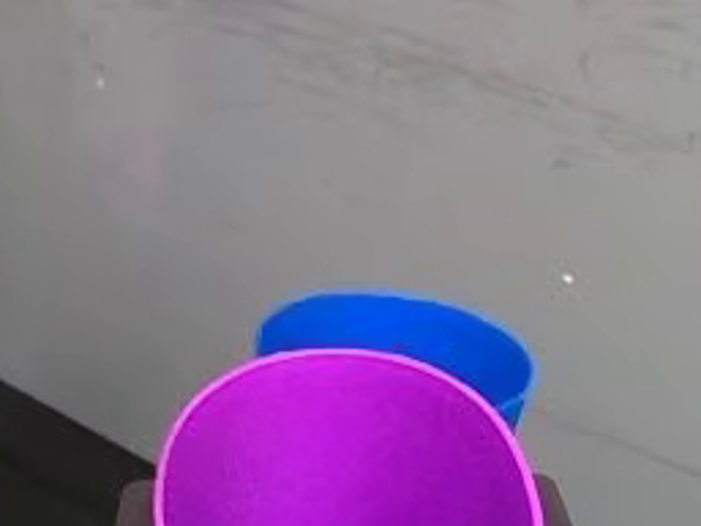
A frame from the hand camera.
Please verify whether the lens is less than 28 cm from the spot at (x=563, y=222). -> No.
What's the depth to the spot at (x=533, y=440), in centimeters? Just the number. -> 71.3
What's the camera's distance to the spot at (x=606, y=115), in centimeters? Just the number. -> 61.9
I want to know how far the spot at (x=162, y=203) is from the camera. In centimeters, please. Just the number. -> 84.4
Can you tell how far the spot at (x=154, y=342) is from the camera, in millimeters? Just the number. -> 897
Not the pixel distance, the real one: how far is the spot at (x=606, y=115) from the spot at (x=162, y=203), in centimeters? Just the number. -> 37.3
